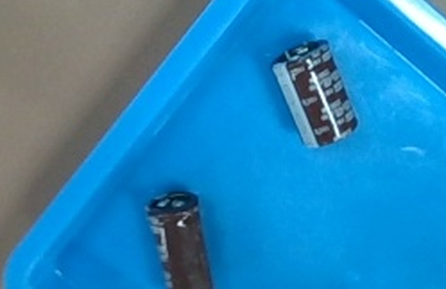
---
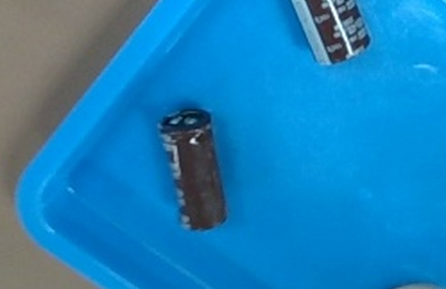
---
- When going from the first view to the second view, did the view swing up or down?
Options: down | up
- down
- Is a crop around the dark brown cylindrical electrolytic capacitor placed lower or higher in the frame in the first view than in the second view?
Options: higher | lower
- lower
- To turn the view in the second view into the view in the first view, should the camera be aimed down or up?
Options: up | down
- up
